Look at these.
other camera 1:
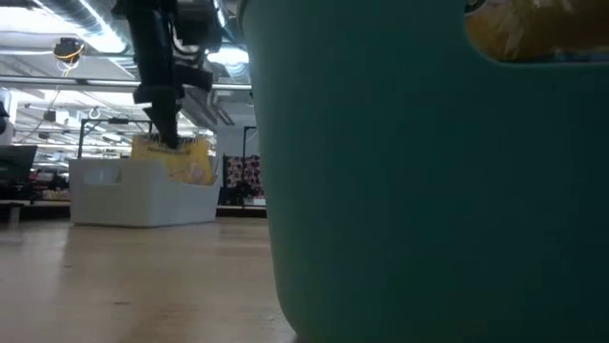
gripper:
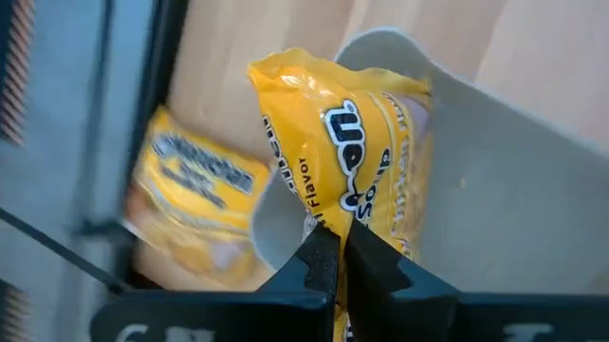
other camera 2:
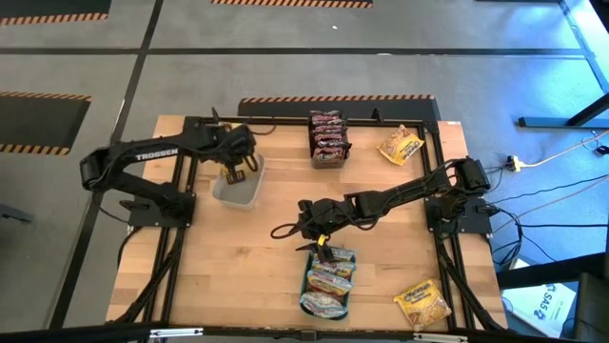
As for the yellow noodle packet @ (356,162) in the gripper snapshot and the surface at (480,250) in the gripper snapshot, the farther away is the surface at (480,250) in the gripper snapshot.
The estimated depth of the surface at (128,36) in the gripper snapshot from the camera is 11.5 in.
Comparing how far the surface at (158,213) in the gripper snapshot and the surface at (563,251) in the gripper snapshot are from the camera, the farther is the surface at (158,213) in the gripper snapshot.
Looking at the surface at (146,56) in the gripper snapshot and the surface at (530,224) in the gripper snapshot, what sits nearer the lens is the surface at (530,224) in the gripper snapshot.
